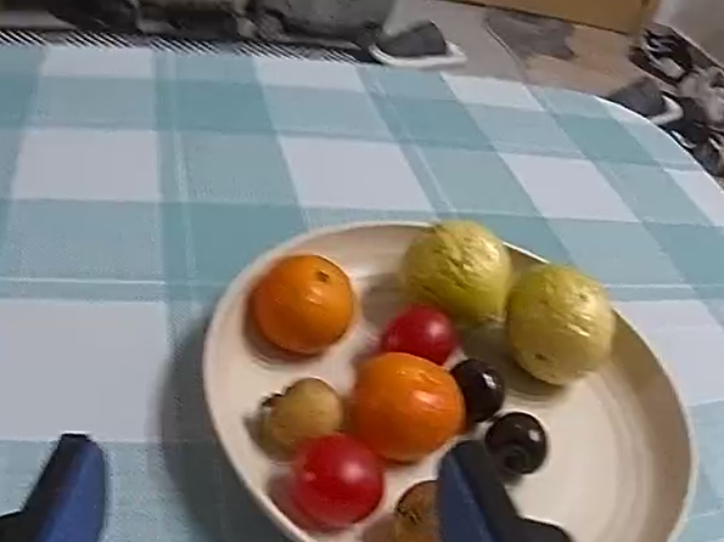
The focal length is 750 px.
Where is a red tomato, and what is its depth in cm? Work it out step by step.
Pixel: (335, 475)
Edges: (336, 434), (336, 528)
Size in the image = 528 − 434 = 94 px
Real size ≈ 3.3 cm
Distance from the camera = focal length × real size / size in the image = 750 × 3.3 / 94 = 26.3 cm
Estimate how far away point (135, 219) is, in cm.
37.8
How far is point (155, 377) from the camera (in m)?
0.297
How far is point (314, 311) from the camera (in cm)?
29.7
